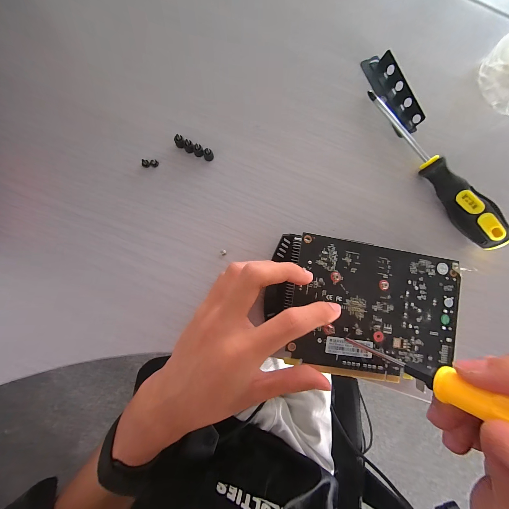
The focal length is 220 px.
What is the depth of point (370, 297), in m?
0.18
